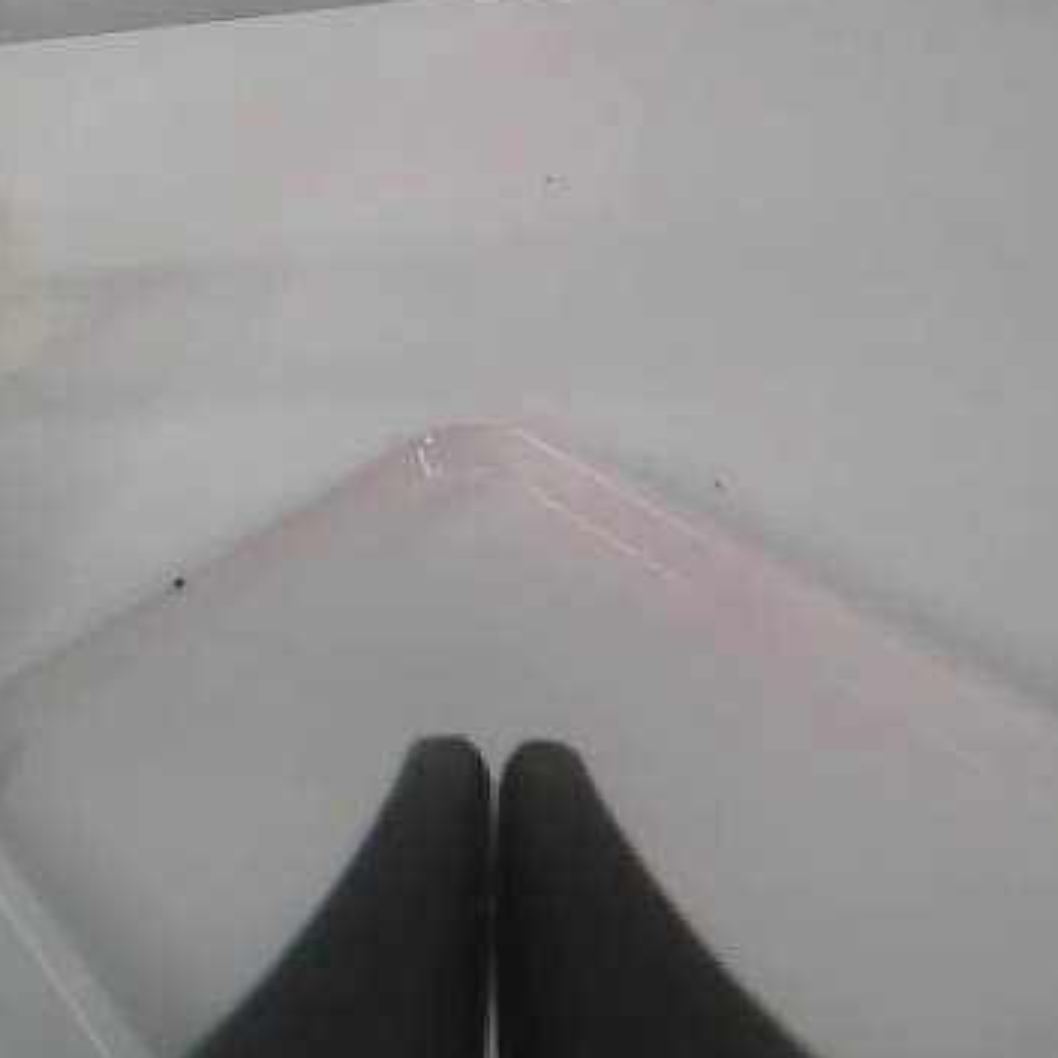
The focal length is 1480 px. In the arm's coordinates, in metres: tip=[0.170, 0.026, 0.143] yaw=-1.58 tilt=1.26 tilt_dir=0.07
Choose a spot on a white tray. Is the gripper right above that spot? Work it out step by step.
White tray: pixel (776, 710)
Going straight down, the gripper lands: below the picture
Offset right in the picture ~ 0.038 m
Offset up in the picture ~ 0.155 m
Picture right, in the arm's axes = (cos(yaw), sin(yaw)) = (cos(-1.58), sin(-1.58)) = (-0.009, -1.000)
Picture up, in the arm's axes = (-sin(yaw), cos(yaw)) = (1.000, -0.009)
Move = offset right * picture right + offset up * picture up = 0.038 * (-0.009, -1.000) + 0.155 * (1.000, -0.009) = (0.155, -0.039) m
Target = tip + move = (0.170, 0.026) + (0.155, -0.039) = (0.325, -0.013) m
Length of the move = sqrt(0.155**2 + (-0.039)**2) = 0.160 m
Lined up (within 0.02 m)? 0.160 >= 0.02, so no
